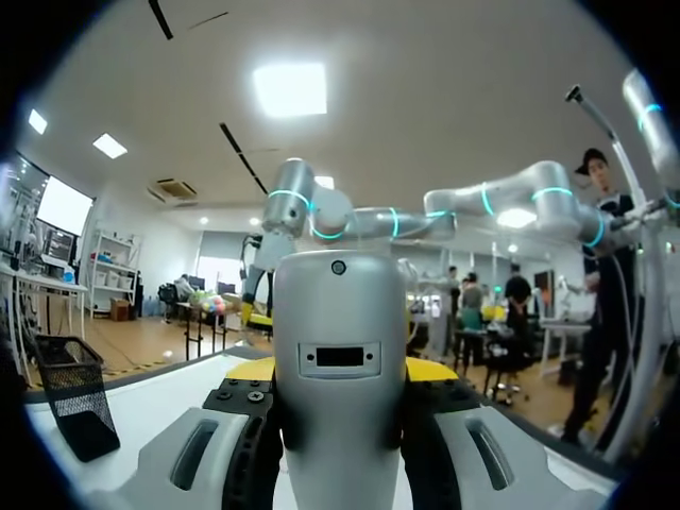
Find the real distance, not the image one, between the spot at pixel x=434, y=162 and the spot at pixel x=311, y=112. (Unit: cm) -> 158
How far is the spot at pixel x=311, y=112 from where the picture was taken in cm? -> 175
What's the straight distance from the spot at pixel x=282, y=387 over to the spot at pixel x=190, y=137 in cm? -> 311
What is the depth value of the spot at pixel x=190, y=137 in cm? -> 196
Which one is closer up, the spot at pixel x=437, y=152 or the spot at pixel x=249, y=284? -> spot at pixel x=249, y=284
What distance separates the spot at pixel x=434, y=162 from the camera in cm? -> 244
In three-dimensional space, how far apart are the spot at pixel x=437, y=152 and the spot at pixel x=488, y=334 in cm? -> 204
